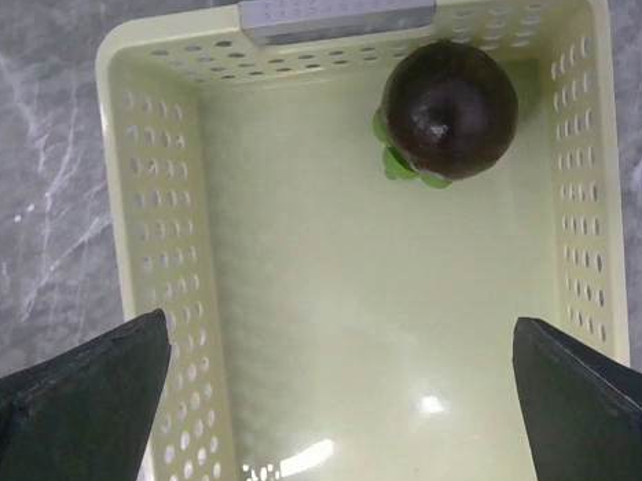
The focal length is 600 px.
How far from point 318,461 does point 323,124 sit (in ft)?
0.62

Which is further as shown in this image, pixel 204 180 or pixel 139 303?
pixel 204 180

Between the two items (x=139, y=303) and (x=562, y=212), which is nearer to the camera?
(x=139, y=303)

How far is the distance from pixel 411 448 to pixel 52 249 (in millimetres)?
239

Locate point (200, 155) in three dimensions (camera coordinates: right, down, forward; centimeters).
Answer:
(-6.6, -4.7, 33.8)

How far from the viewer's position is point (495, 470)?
32.2 centimetres

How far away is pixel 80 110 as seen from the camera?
35.3 cm

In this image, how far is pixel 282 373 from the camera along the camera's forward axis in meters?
0.34

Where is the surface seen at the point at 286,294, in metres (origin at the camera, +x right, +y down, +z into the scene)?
(-0.019, 0.031, 0.336)

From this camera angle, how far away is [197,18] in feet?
0.82

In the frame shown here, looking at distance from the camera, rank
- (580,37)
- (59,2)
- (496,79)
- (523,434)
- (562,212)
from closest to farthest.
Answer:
1. (580,37)
2. (496,79)
3. (562,212)
4. (523,434)
5. (59,2)

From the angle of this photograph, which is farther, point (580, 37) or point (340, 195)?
point (340, 195)

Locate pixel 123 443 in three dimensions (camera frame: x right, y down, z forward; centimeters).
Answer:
(-4.0, 4.2, 12.4)

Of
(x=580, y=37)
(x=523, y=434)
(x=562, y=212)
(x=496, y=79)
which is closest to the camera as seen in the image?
(x=580, y=37)

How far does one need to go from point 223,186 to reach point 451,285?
138mm

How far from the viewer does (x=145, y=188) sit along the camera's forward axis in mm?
280

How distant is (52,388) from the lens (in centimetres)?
9.8

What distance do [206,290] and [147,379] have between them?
7.70 inches

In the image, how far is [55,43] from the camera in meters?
0.35

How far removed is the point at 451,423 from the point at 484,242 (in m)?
0.10

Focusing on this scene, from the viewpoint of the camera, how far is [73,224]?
0.36m

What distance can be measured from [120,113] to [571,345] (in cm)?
21.7

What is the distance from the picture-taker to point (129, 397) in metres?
0.13
